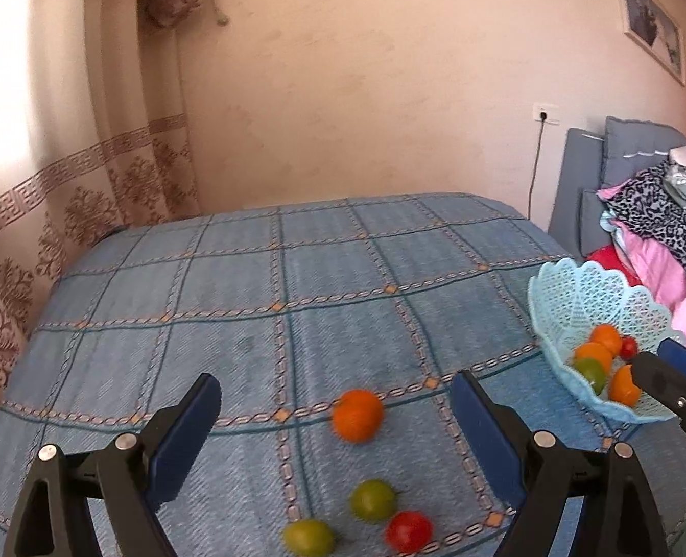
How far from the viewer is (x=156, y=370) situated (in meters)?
0.245

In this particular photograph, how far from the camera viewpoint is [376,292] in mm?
346

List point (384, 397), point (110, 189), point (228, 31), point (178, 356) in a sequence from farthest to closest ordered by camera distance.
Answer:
point (228, 31)
point (110, 189)
point (178, 356)
point (384, 397)

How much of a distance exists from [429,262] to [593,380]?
249mm

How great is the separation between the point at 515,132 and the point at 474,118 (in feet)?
0.770

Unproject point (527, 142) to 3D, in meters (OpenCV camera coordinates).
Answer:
(0.858, -0.634, 1.174)

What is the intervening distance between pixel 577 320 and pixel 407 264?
8.82 inches

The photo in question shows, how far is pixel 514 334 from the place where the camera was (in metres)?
0.284

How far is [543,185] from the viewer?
4.283 ft

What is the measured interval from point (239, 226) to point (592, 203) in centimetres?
151.3

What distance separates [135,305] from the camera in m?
0.318

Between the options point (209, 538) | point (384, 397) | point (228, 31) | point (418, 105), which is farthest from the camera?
point (418, 105)

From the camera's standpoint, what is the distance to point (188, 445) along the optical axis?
7.7 centimetres

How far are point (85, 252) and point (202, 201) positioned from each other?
76.4 cm

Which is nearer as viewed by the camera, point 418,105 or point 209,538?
point 209,538

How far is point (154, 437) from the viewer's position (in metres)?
0.066

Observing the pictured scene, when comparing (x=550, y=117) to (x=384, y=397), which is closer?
(x=384, y=397)

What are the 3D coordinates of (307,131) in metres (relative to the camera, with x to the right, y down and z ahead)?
(-0.128, -0.541, 1.059)

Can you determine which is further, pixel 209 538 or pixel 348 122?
pixel 348 122

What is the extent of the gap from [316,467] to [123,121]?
80.2 cm

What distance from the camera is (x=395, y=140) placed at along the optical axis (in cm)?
112.5

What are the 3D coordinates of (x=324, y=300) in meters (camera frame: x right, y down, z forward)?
(-0.020, 0.024, 0.335)

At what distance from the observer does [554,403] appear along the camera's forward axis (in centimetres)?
21.3
